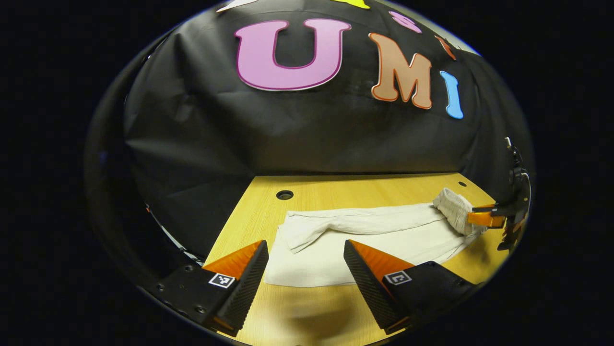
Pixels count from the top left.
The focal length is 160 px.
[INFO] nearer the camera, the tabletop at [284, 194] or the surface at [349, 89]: The surface at [349, 89].
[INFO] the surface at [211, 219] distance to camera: 21.2in.
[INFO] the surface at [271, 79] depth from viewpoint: 12.6in.
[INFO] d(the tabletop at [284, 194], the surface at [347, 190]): 8.1in.
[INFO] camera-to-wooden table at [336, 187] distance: 20.4in.
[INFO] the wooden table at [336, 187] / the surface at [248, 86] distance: 17.7in.
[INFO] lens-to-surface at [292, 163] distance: 20.4in.
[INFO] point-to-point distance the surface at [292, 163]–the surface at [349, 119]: 9.7in.
